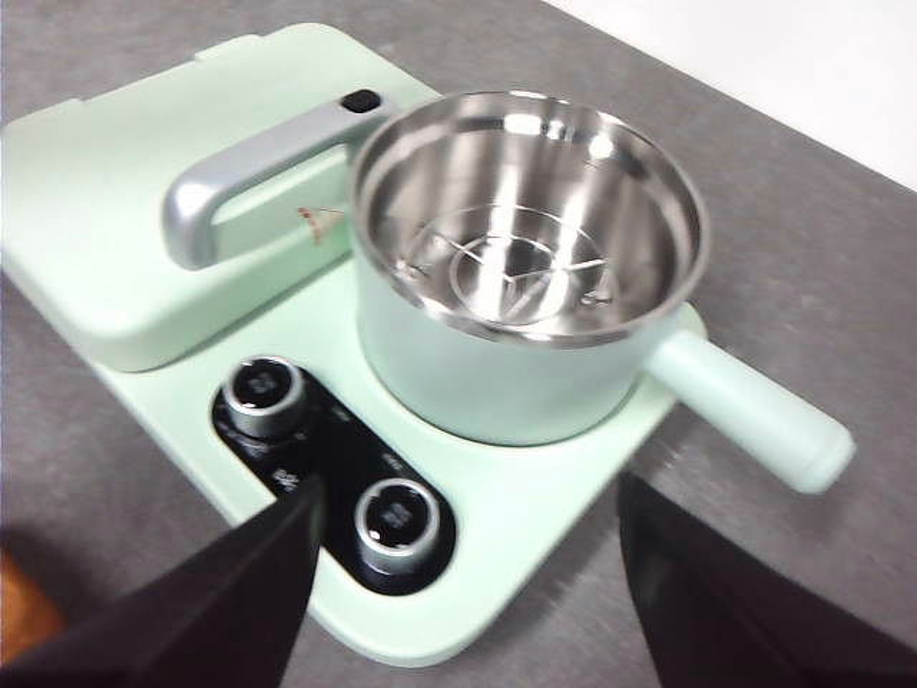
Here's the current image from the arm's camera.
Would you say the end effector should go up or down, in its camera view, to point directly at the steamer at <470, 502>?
down
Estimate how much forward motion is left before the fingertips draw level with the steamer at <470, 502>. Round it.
14 cm
